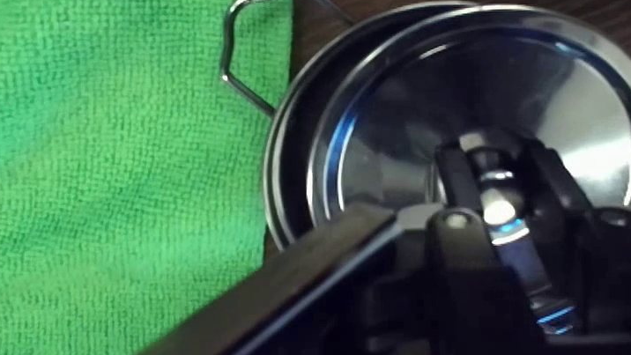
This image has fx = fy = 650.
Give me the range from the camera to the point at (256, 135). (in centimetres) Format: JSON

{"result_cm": 20.4}

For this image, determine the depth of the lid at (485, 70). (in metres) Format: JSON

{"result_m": 0.165}

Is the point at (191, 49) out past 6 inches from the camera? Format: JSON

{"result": true}

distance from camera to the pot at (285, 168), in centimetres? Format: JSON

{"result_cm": 18.1}

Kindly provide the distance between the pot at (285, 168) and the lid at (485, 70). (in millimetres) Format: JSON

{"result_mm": 60}

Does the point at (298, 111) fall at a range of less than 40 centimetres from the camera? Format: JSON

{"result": true}

